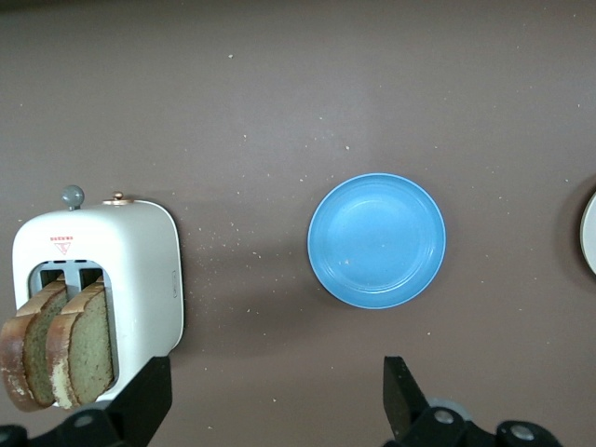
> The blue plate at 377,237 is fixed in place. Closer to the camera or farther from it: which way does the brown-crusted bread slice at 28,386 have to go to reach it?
farther
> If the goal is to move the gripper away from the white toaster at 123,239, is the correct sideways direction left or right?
right
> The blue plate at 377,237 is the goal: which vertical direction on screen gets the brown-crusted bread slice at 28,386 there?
up
